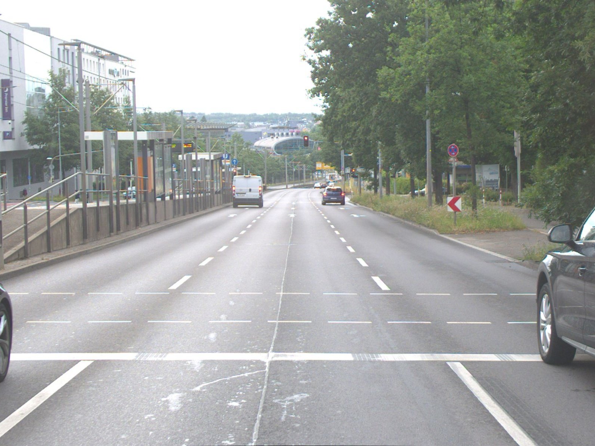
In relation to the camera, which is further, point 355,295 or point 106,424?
point 355,295

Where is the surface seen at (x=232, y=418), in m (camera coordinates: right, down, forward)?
(-0.44, 1.33, 8.73)

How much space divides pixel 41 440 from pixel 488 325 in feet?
25.9

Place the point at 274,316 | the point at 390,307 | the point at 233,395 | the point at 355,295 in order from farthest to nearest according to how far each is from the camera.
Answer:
the point at 355,295, the point at 390,307, the point at 274,316, the point at 233,395

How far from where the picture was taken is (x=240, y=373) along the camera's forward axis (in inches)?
421

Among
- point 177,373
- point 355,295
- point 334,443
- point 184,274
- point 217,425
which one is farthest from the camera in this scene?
point 184,274

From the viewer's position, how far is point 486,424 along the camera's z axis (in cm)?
854

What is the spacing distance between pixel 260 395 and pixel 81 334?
15.0ft

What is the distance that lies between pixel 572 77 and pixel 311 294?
9.87 m

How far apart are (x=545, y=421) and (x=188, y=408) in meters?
2.46

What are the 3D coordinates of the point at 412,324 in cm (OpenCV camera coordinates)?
(134, 118, 1487)

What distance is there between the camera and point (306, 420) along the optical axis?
8580 millimetres

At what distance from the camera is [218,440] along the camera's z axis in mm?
7920

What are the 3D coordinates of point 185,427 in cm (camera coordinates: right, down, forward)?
(-74, 133, 836)

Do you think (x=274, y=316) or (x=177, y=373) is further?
(x=274, y=316)

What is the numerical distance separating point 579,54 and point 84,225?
14.2 meters

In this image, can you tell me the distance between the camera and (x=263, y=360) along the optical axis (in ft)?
38.0

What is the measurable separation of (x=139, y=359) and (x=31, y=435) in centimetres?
363

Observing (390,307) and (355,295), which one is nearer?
(390,307)

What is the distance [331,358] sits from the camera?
1179cm

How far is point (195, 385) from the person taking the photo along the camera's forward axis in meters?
10.2

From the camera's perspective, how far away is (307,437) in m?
7.99

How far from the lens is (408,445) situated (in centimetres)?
782
